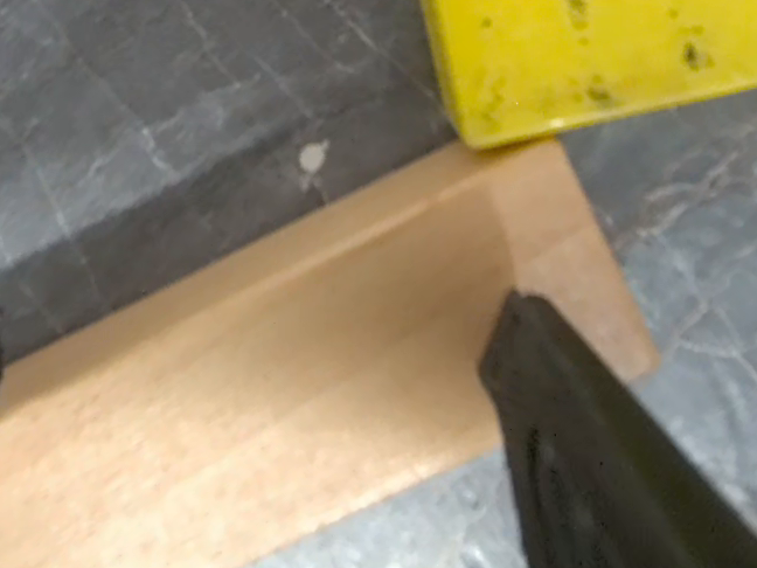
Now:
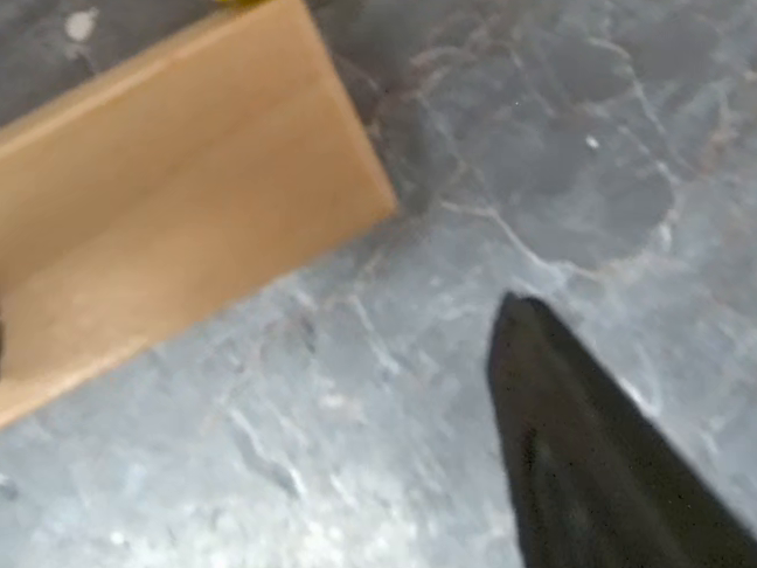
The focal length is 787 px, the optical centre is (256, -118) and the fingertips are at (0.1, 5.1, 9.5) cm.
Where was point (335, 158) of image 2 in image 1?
[599, 307]
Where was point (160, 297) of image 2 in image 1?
[417, 438]
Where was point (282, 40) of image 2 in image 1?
[542, 188]
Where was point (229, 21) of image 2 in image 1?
[483, 166]
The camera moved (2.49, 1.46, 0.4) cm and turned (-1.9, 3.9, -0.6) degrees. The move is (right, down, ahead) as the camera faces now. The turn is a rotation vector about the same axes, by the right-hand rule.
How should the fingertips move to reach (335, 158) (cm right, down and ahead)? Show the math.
Match in image 1: (599, 307)
Lens distortion: small
Without the rotation = (599, 307) rotated by (1.9, -3.9, 0.6) degrees = (528, 266)
Parallax in x = 528 − 335 = 193 px
Pixels from centre = 528 − 256 = 272 px
Depth = (focal length × move right − pixels from centre × move ahead) ÷ parallax = (787 × 2.49 − 272 × 0.4) ÷ 193 = (1959.63 − 108.8) ÷ 193 = 1850.83 ÷ 193 = 9.6 cm
Right of the camera ≈ 1.0 cm
Down from the camera ≈ 3.1 cm
Offset = (right, down, depth) − fingertips = (1.0, 3.1, 9.6) − (0.1, 5.1, 9.5) = (0.9, -2.0, 0.1) cm
Would closing now pinch that exact spot? maybe
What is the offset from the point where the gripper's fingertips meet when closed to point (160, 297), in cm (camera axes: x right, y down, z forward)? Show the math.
Match in image 1: (417, 438)
Lens distortion: small
Without the rotation = (417, 438) rotated by (1.9, -3.9, 0.6) degrees = (353, 395)
Parallax in x = 353 − 160 = 193 px
Pixels from centre = 353 − 256 = 97 px
Depth = (focal length × move right − pixels from centre × move ahead) ÷ parallax = (787 × 2.49 − 97 × 0.4) ÷ 193 = (1959.63 − 38.8) ÷ 193 = 1920.83 ÷ 193 = 10.0 cm
Right of the camera ≈ -1.2 cm
Down from the camera ≈ 4.9 cm
Offset = (right, down, depth) − fingertips = (-1.2, 4.9, 10.0) − (0.1, 5.1, 9.5) = (-1.3, -0.2, 0.5) cm
Would closing now pinch that exact spot? yes
